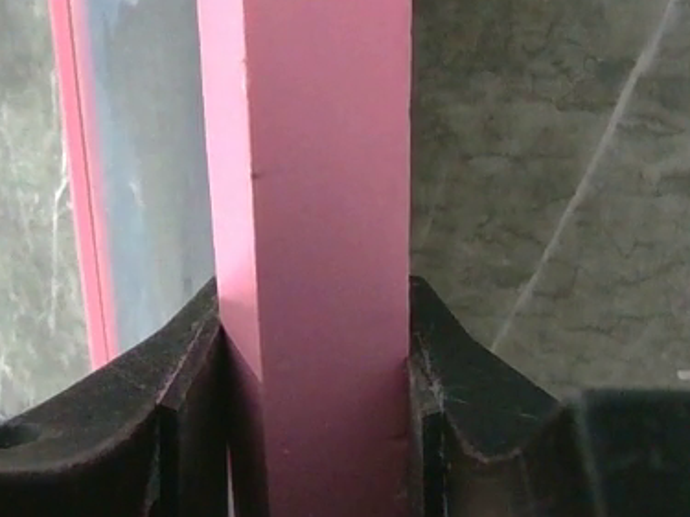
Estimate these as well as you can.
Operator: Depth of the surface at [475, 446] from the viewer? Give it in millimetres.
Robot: 69mm.
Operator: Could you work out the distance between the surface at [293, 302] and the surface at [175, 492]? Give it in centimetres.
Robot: 3cm.
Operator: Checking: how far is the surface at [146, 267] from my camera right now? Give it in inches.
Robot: 16in.
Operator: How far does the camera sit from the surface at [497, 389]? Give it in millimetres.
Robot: 89mm.
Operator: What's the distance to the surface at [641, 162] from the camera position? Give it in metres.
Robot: 0.20m.
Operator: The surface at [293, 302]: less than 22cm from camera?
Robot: Yes.
